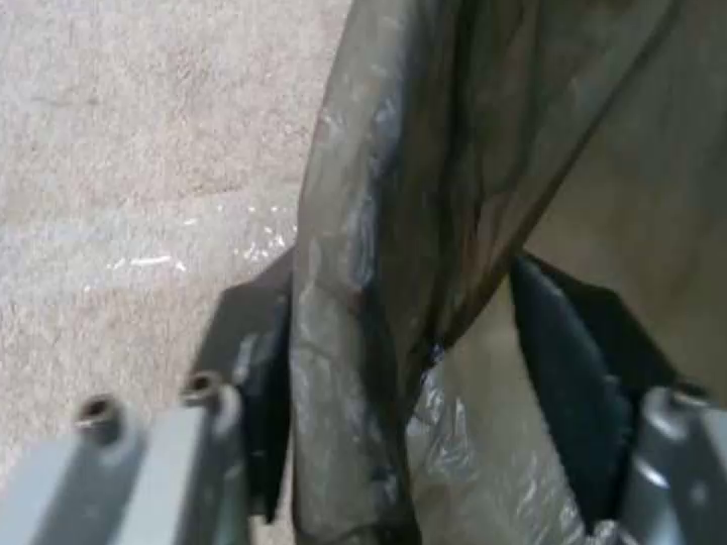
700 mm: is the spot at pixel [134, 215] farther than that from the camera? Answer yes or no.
No.
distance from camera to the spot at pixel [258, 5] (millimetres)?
400
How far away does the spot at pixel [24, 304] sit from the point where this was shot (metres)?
0.301
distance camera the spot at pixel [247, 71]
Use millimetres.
379
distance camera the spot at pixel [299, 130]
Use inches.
14.4
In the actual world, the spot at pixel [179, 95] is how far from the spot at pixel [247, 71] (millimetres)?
53
